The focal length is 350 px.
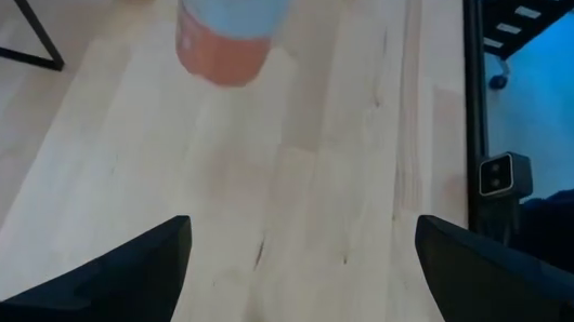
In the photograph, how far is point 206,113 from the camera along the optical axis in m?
0.388

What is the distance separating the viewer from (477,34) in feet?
1.735

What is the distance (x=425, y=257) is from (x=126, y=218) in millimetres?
302

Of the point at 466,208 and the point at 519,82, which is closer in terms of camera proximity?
the point at 466,208

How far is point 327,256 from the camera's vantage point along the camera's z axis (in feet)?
1.187

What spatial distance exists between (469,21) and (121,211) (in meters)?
0.544

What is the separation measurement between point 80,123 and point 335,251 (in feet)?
0.972

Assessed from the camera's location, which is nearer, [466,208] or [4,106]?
[4,106]

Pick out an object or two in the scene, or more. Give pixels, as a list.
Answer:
- can (230, 24)

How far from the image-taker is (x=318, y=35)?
1.523ft

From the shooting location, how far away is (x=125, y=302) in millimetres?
67

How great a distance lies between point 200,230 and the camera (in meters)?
0.342

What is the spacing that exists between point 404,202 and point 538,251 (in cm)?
16.2

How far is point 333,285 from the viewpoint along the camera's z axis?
353 mm

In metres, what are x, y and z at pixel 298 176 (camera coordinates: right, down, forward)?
(0.012, 0.017, 0.386)

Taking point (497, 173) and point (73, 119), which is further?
point (497, 173)

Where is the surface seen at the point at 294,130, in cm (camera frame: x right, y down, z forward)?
(0.7, -3.5, 40.5)

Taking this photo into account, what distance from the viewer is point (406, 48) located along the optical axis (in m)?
0.491
